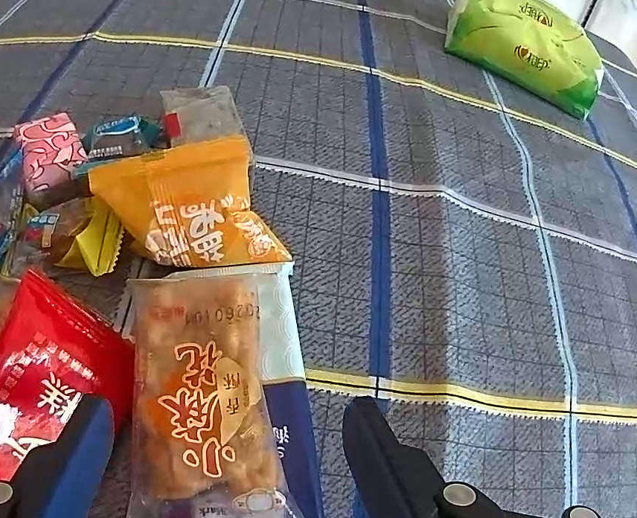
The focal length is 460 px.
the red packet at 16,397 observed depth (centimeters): 11.5
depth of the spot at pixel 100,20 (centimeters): 29.4
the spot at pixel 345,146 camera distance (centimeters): 25.0
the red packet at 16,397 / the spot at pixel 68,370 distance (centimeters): 2.0
